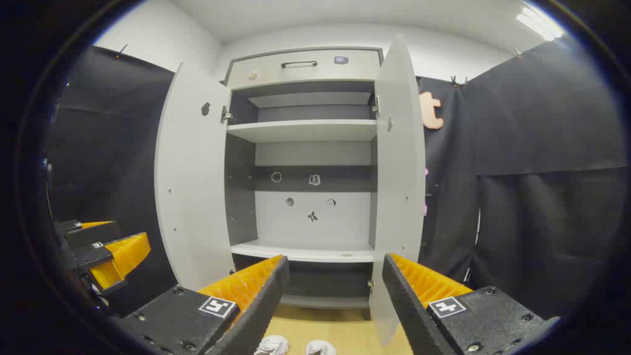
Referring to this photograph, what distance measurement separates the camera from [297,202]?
0.853 meters

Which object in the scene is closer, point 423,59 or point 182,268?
point 182,268

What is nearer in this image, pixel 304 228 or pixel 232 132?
pixel 232 132

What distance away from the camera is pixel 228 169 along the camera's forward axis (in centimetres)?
59.1

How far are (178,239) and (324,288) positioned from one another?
1.854 ft

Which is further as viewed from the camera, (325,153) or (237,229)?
(325,153)

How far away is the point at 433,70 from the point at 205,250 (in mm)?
1559

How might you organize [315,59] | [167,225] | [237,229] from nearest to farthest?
[167,225]
[315,59]
[237,229]

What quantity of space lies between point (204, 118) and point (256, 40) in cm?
152.9

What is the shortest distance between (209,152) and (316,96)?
0.451 m

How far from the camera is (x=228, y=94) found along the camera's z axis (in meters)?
0.529

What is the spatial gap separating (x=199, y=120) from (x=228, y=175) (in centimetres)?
24.1

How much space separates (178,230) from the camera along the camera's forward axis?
1.089 ft

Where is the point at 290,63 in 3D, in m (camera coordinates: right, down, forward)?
(-0.085, -0.399, 0.512)

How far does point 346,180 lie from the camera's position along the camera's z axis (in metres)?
0.836

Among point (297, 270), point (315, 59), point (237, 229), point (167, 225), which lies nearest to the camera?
point (167, 225)

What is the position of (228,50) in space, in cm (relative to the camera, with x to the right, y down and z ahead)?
(-84.6, -134.7, 133.3)

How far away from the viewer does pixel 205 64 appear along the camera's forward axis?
129.0 cm

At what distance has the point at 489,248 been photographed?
2.450 ft

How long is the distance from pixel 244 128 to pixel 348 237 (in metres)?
0.655

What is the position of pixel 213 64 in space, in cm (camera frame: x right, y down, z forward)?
(-93.8, -114.9, 130.9)

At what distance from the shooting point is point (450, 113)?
0.914m

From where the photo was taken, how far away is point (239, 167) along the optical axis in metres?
0.679
